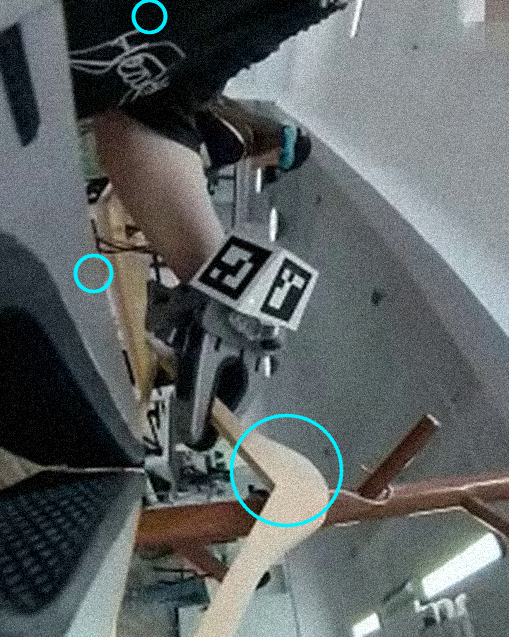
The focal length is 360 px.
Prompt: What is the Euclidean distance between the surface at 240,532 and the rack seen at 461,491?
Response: Roughly 0.23 meters.

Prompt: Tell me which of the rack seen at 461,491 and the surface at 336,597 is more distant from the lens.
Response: The surface at 336,597.

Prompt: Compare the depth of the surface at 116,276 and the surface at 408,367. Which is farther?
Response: The surface at 408,367.

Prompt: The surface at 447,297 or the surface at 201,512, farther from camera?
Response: The surface at 447,297.

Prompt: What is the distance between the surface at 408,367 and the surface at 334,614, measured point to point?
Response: Roughly 3.94 meters.

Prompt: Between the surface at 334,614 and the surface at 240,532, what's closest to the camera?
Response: The surface at 240,532.

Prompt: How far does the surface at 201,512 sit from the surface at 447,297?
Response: Roughly 1.51 meters.

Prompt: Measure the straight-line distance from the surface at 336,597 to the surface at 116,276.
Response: Roughly 5.33 meters.

